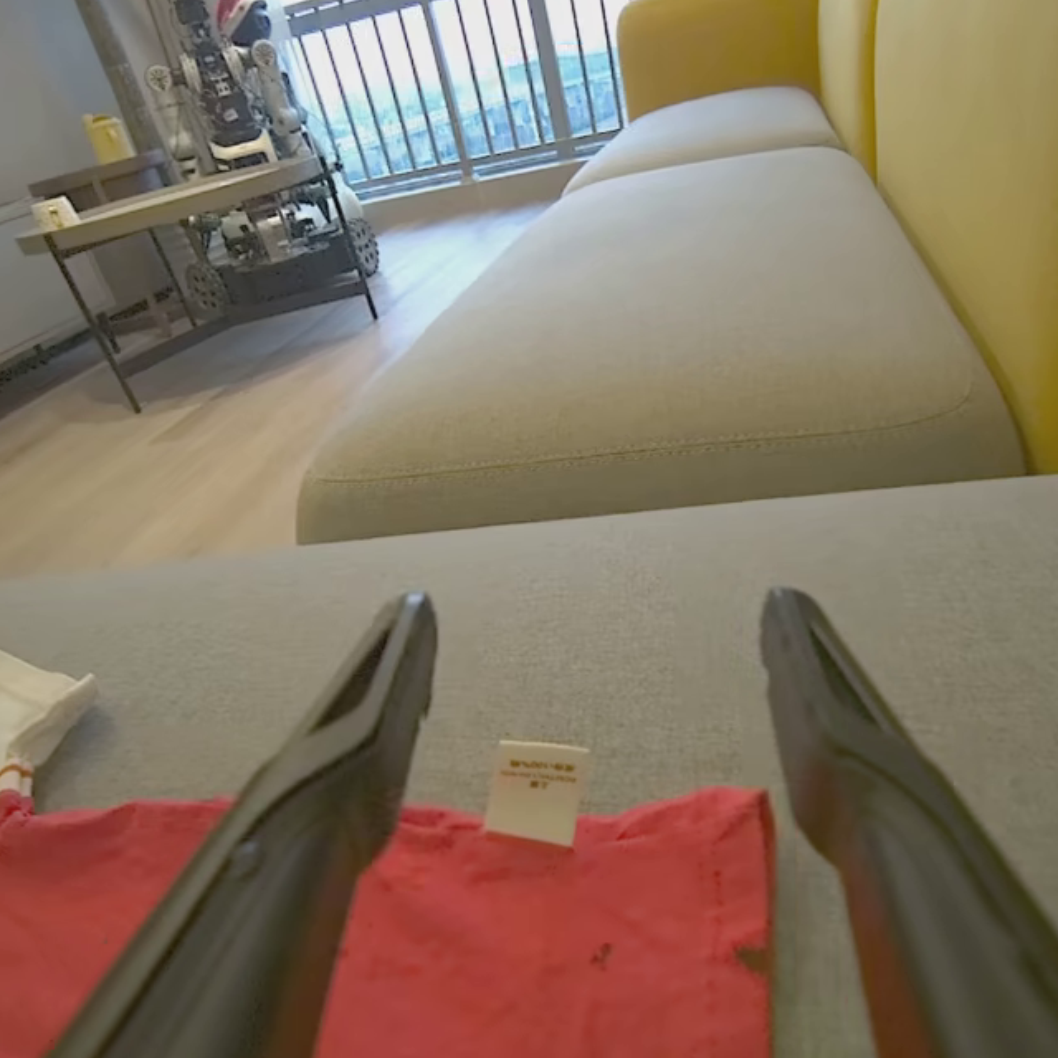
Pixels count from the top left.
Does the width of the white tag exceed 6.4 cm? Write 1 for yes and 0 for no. 0
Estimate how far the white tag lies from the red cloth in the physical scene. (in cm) 5.1 cm
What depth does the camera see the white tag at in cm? 25.7 cm
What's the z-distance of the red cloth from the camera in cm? 21.1 cm
